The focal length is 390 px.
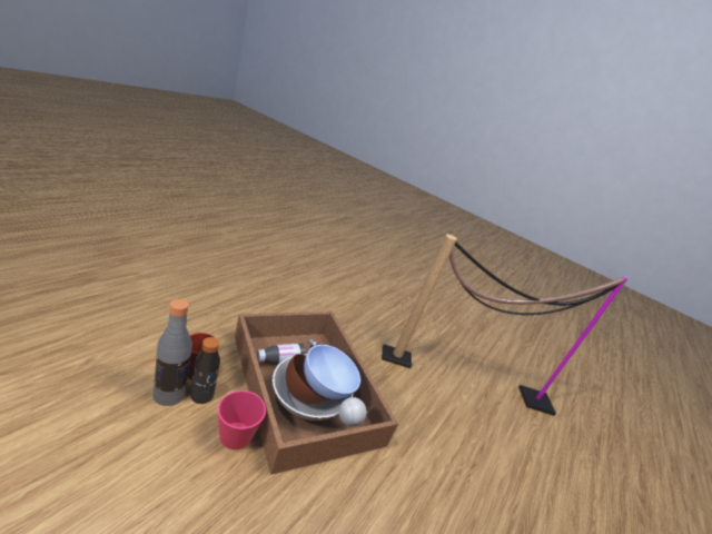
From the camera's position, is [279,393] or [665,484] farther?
[665,484]

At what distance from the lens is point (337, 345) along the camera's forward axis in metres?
1.036

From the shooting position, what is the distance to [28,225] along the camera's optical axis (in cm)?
113.9

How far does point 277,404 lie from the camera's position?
0.849 metres

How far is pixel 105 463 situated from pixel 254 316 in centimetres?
41.7

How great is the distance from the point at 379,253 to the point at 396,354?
0.704 metres

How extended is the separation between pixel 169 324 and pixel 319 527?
1.441 feet

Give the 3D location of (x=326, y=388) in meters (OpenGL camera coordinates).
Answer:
(-0.060, -0.250, -0.793)

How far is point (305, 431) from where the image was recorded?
0.812 metres

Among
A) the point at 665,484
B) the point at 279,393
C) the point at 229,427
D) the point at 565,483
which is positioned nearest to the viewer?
the point at 229,427

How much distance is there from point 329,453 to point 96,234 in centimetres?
99.5

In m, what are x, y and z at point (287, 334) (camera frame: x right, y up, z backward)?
(-0.186, -0.183, -1.052)

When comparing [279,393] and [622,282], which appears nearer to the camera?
[279,393]

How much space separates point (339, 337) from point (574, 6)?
2.476 meters

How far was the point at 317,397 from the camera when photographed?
811 millimetres

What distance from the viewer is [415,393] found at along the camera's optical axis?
101.5 centimetres

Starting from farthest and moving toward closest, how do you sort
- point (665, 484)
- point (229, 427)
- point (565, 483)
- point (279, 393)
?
point (665, 484)
point (565, 483)
point (279, 393)
point (229, 427)

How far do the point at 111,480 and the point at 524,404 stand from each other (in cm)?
100.6

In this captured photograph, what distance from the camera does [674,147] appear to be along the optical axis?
214.7 cm

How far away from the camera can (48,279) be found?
97.2cm

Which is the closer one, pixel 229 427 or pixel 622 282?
pixel 229 427

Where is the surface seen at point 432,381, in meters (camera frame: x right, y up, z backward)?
(0.212, -0.318, -1.078)

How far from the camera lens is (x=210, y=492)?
2.150 ft
